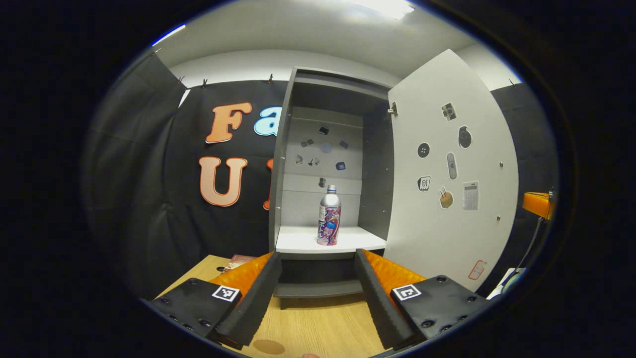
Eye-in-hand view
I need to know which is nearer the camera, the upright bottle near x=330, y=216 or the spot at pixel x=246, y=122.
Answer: The upright bottle near x=330, y=216.
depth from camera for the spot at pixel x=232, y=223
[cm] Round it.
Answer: About 76 centimetres.
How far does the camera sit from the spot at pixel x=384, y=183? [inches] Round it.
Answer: About 21 inches.
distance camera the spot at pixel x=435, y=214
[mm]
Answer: About 279 millimetres.
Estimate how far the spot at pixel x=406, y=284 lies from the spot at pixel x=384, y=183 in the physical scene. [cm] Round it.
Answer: About 49 centimetres.
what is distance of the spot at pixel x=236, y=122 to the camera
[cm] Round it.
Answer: About 78 centimetres.
